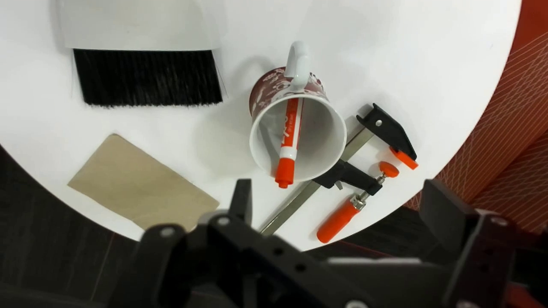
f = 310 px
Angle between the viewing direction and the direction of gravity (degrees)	33
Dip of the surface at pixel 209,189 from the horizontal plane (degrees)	0
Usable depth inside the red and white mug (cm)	9.1
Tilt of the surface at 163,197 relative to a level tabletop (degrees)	1
